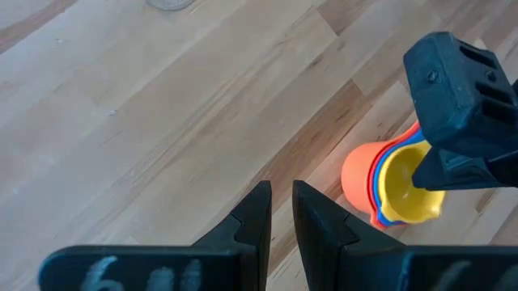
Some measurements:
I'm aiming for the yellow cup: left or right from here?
right
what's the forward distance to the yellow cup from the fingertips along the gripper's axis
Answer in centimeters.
14.0
